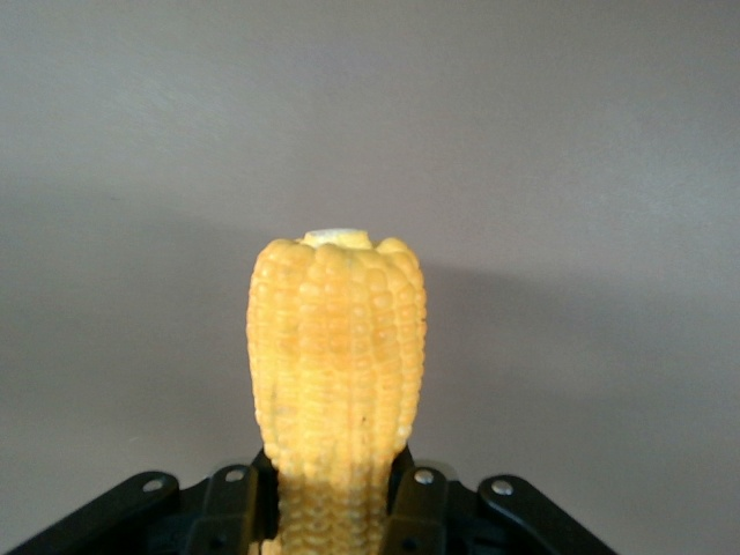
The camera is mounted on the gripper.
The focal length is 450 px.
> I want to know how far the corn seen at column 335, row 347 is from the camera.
11.6 centimeters.
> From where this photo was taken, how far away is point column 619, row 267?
24.5 centimeters.
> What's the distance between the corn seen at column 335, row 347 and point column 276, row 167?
15.2 centimeters.
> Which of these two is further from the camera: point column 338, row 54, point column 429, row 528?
Point column 338, row 54.
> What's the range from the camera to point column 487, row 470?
27.1 centimeters.
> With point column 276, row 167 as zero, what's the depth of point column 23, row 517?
4.6 centimeters.
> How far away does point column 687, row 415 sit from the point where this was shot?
26.1 centimeters.
